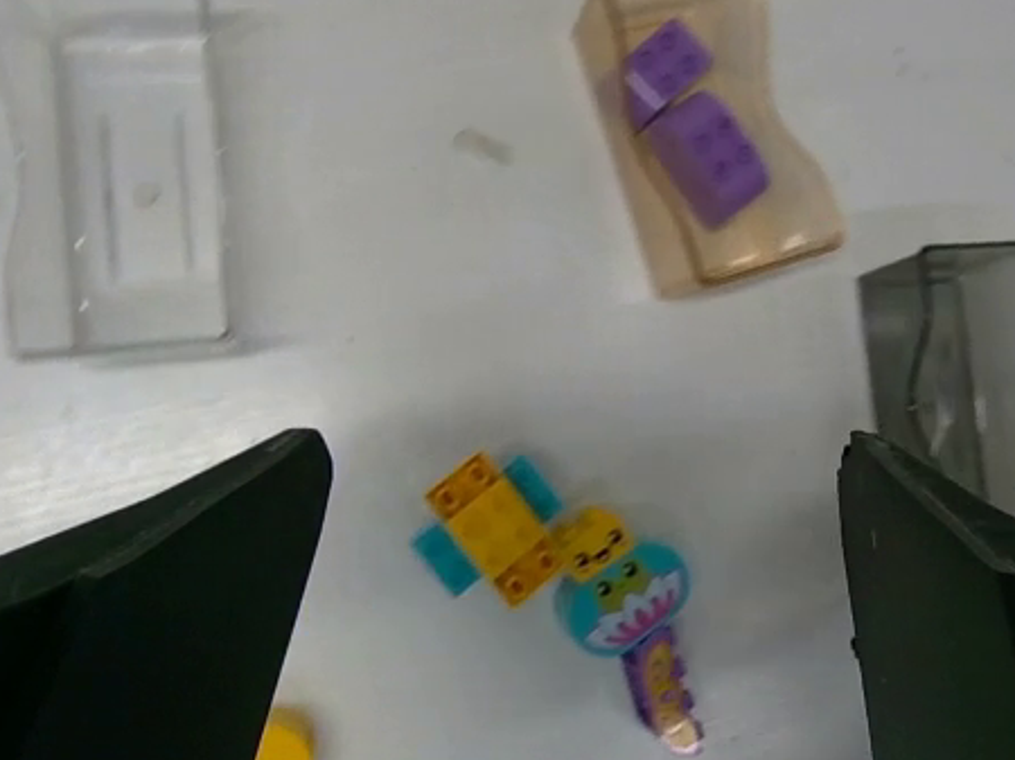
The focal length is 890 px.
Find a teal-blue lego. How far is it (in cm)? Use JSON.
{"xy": [434, 544], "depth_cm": 38.4}
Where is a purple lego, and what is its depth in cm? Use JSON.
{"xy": [659, 71], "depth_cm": 45.2}
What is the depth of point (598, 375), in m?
0.45
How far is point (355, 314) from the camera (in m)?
0.42
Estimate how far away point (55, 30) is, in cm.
39.8
